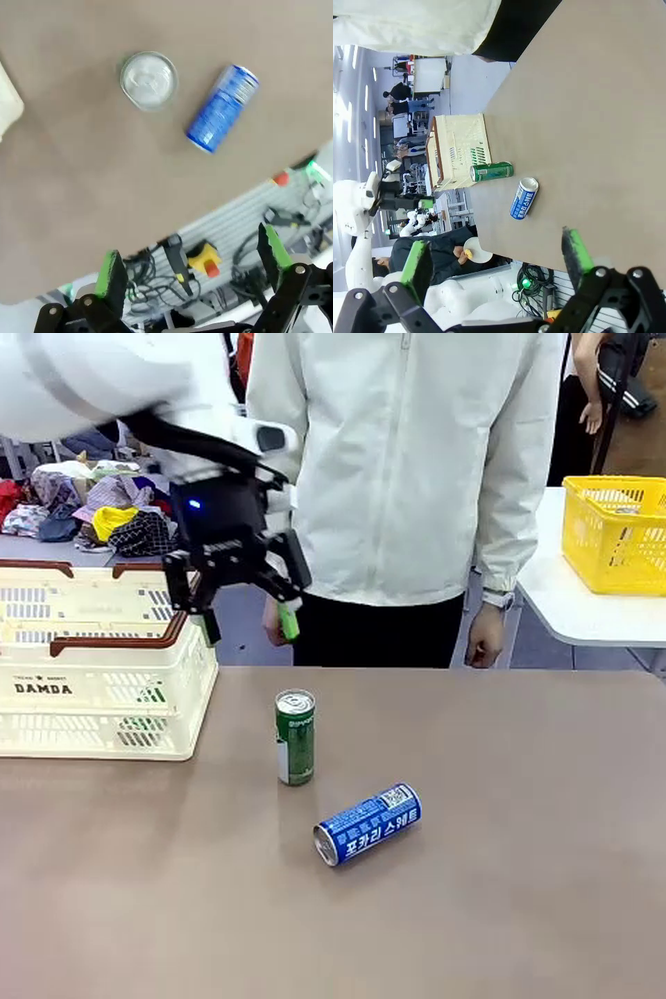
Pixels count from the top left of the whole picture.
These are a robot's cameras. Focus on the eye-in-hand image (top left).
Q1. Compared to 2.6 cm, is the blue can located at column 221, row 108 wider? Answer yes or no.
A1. Yes

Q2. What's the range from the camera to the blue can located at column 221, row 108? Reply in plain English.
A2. Roughly 34.7 cm from the viewpoint.

